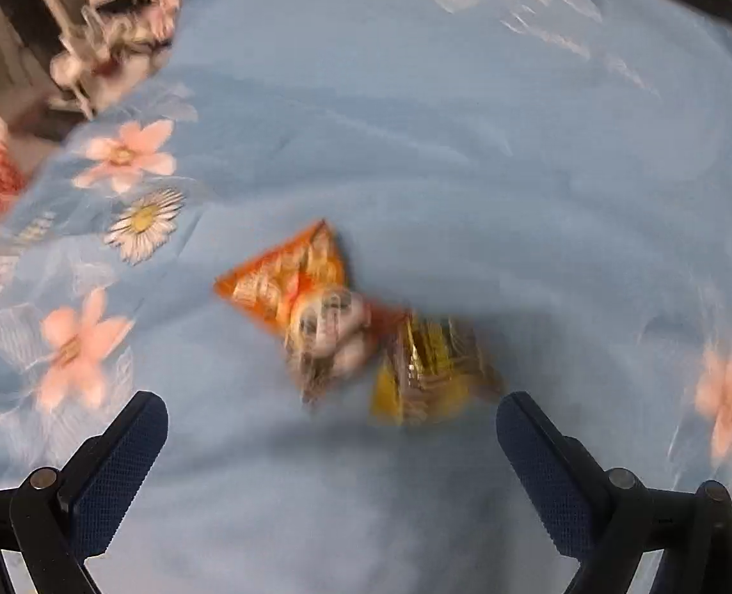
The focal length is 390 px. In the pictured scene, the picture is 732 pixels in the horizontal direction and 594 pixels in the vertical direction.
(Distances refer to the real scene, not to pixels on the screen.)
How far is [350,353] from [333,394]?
0.112ft

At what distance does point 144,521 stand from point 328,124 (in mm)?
342

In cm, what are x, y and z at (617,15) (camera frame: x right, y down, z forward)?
(26.4, -27.6, 26.1)

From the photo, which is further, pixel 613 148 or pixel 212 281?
pixel 613 148

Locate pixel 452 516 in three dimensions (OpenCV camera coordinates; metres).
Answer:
(0.050, 0.122, 0.193)

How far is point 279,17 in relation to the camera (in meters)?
0.337

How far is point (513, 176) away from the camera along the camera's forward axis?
12.49 inches

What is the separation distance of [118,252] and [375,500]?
24.4cm

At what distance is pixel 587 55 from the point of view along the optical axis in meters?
0.287

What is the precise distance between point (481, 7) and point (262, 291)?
13.20 inches

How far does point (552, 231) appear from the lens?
293 millimetres

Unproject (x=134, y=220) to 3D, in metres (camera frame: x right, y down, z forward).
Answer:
(-0.177, -0.058, 0.263)

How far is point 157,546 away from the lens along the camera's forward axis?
166 mm

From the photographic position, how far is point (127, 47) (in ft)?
1.221

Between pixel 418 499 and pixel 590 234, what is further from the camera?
pixel 590 234

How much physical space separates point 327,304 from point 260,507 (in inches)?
4.64

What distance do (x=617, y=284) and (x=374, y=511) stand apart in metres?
0.249

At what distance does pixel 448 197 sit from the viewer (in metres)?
0.301

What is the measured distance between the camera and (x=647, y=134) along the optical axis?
29.8 cm

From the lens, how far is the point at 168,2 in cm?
37.1

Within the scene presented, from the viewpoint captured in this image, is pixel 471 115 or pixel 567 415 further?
pixel 471 115
